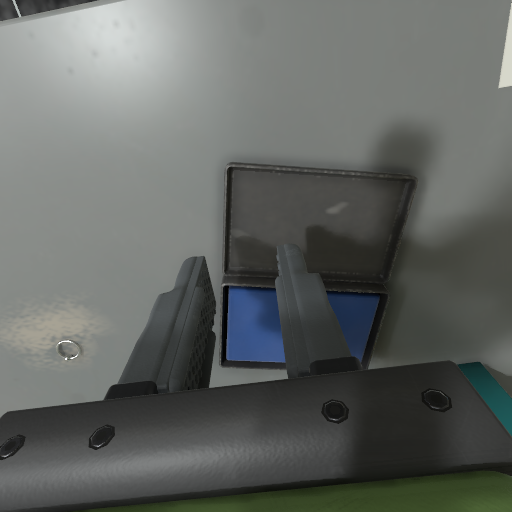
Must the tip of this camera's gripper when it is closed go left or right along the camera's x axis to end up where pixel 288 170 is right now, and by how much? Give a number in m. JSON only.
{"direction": "right", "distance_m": 0.023}

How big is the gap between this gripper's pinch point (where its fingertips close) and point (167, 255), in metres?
0.077

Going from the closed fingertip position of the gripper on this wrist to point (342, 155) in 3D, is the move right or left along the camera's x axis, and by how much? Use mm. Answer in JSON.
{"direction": "right", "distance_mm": 55}

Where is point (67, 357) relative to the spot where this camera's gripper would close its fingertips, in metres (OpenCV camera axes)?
(-0.137, 0.067, 0.087)

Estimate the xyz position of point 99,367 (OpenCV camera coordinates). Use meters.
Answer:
(-0.123, 0.088, 0.251)

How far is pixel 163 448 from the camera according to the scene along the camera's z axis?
5.5 cm

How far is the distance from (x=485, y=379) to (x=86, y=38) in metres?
0.334

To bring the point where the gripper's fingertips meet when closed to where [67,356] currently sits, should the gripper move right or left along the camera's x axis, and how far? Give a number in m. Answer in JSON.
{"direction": "left", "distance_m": 0.138}

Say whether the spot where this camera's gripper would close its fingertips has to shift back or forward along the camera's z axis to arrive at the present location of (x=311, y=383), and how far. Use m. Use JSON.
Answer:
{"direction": "back", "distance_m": 0.090}

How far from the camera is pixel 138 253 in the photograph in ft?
0.679

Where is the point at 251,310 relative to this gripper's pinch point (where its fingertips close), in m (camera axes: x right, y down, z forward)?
(0.002, 0.027, 0.058)

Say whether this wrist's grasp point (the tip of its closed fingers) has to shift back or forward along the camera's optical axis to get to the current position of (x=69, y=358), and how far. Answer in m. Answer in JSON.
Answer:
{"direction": "forward", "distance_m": 0.088}

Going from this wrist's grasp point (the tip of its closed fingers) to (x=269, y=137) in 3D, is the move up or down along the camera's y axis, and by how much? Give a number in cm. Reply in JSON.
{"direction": "up", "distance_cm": 7.5}

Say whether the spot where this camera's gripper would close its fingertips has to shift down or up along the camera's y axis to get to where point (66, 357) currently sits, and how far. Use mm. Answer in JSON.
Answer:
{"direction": "down", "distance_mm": 67}

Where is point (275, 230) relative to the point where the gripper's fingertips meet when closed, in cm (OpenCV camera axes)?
(1.7, -2.5, 4.5)

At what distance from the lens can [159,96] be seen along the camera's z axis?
167mm

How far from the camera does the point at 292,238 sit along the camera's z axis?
0.659ft

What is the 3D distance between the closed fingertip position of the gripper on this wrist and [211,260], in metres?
0.062
